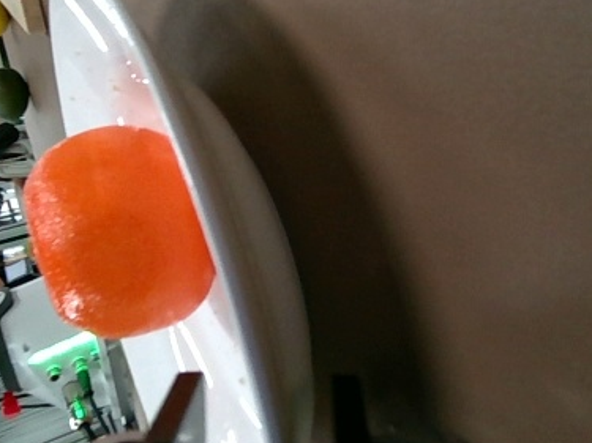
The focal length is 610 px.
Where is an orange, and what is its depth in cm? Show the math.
Location: (123, 260)
Edges: (81, 133), (148, 331)
Span in pixels = √((148 − 81)² + (331 − 133)²) = 209 px
Actual span ≈ 7.0 cm
Distance from the camera = focal length × actual span / span in pixels = 610 × 7.0 / 209 = 20.4 cm
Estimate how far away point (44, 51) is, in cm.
61.5
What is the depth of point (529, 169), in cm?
8.5
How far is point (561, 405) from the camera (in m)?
0.09
